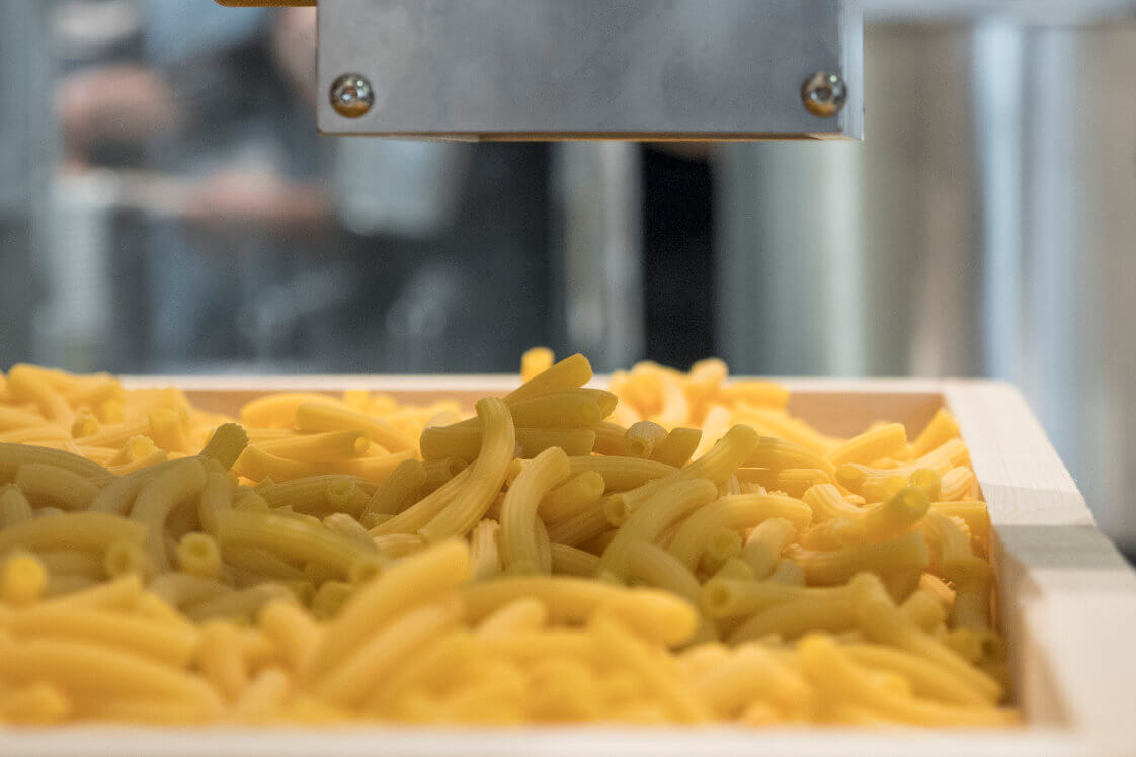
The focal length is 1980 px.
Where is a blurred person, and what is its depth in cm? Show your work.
Location: (305, 206)
Edges: (67, 76), (539, 338)
Apparent size = √((539 - 67)² + (338 - 76)²) = 540 px
Real size ≈ 58.8 cm
Distance from the camera = focal length × real size / apparent size = 1980 × 58.8 / 540 = 215.6 cm
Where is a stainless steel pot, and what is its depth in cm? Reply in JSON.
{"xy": [1025, 246], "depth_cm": 163.4}
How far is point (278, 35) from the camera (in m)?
2.15
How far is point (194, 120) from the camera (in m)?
2.16
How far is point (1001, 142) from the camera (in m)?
1.64
